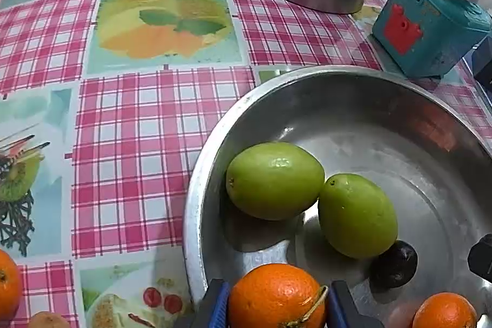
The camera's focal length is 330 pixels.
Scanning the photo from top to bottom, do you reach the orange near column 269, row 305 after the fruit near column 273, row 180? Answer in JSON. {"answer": "yes"}
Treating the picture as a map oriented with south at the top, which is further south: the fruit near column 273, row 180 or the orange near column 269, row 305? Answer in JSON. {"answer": "the fruit"}
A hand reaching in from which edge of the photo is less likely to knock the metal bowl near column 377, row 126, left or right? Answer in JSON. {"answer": "left"}
